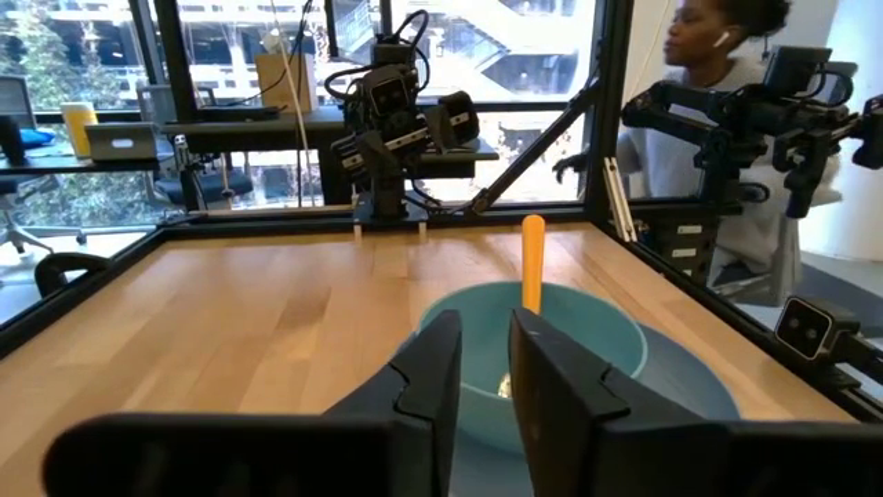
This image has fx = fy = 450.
For the fingertips to be even with the plate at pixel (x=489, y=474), the arm must advance 12.6cm.
In end-effector coordinates, the vertical delta from the gripper's pointing axis to the plate is 17.8cm down.
Depth-wise, along the approach, the teal bowl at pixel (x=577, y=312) lies in front of the fingers by 22.3cm.
